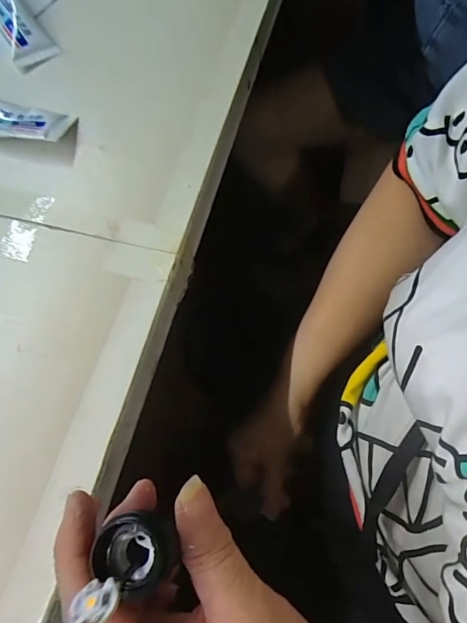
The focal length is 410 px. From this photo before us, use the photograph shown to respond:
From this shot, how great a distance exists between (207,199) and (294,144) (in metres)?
0.480

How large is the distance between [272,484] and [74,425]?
17.8cm

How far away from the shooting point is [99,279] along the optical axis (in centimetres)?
29.9

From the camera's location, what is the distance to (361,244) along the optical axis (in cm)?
35.4

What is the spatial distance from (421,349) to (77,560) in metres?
0.181

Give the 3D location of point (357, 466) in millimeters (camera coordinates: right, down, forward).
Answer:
(91, 114, 284)

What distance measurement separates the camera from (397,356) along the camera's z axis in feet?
0.746

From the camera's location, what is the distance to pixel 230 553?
0.150 metres

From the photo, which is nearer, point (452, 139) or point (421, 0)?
point (452, 139)

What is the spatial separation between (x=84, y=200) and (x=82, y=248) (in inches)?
1.52

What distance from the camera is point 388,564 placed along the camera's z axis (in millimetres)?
252

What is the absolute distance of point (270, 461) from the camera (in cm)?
35.6

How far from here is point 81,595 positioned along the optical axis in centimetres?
12.4

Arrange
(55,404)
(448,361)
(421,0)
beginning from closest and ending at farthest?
(448,361), (55,404), (421,0)

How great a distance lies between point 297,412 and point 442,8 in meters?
0.600

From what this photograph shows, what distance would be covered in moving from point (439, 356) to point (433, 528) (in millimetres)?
114

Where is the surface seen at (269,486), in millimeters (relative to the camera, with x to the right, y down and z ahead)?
(33, 157, 350)

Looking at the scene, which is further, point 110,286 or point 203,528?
point 110,286

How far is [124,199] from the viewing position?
0.321 meters

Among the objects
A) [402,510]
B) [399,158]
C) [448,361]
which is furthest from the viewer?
[399,158]

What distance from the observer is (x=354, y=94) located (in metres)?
0.696

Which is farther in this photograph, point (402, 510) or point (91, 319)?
point (91, 319)

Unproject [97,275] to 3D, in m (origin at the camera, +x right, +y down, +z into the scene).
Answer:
(-0.092, -0.023, 0.300)
